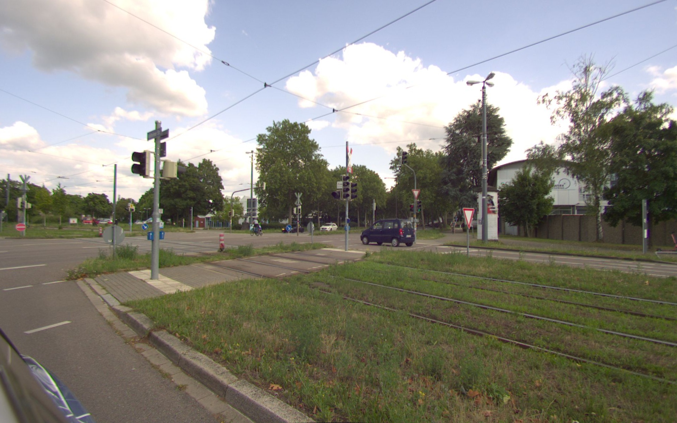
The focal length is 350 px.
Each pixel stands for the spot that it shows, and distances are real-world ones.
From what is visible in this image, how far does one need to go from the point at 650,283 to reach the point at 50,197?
68156mm

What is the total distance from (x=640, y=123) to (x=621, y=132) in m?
0.99

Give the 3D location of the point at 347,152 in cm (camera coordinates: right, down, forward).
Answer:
(66, -270, 1699)

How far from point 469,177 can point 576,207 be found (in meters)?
14.1

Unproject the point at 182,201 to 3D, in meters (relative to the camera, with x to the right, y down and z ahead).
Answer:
(-26.40, -1.47, 61.79)

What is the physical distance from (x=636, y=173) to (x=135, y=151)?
1039 inches

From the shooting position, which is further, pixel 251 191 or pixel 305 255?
pixel 251 191

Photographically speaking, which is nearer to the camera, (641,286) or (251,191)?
(641,286)

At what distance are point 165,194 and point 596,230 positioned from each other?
6042 centimetres

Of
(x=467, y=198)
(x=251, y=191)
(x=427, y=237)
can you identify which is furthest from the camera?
(x=251, y=191)

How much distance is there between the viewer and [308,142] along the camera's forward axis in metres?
58.0

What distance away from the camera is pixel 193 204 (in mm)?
61880

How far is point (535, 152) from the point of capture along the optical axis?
28119 millimetres

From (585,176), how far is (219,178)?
57909 mm

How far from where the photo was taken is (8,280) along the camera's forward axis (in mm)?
8175

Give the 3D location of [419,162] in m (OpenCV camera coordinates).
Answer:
(12.04, -6.47, 48.90)

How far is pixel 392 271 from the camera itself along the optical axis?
393 inches

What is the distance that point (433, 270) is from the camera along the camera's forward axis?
10446 mm

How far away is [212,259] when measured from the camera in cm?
1289

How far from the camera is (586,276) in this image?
29.3ft

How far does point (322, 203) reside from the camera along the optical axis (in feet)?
237

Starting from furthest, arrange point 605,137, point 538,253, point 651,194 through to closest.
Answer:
point 605,137, point 651,194, point 538,253
